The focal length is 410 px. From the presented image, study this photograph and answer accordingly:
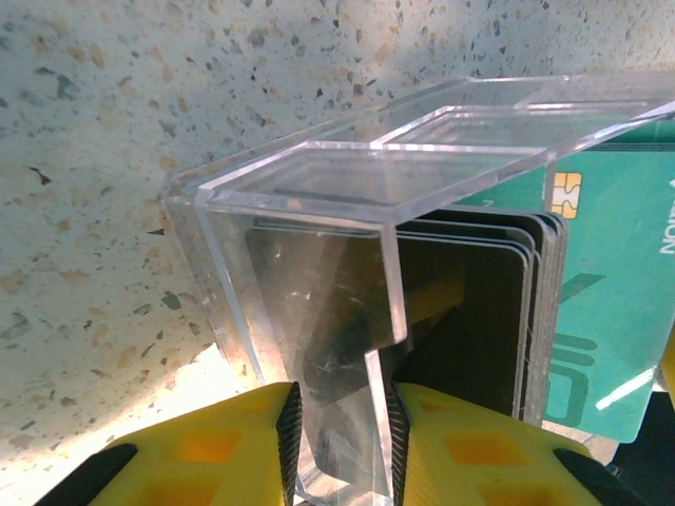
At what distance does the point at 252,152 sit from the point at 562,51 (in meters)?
0.134

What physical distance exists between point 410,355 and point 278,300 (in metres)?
0.028

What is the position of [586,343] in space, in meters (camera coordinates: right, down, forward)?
(0.065, 0.024, 0.106)

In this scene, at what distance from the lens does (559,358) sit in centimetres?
11.2

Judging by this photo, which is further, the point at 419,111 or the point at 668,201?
the point at 419,111

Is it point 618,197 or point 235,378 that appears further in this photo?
point 235,378

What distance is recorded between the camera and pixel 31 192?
2.69 inches

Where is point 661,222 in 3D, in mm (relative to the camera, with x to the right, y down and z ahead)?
(68, -6, 85)

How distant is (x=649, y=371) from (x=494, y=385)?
0.058m

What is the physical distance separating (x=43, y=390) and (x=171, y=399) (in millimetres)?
26

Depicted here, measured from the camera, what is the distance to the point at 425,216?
7.1cm

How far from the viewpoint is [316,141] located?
96 millimetres

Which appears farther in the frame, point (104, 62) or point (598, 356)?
point (598, 356)

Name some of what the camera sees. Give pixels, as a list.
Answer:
- clear box (294, 179)

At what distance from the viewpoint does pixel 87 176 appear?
7.3 centimetres

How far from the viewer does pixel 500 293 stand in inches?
2.60

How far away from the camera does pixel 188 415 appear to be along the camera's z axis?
72mm

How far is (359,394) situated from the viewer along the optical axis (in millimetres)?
87
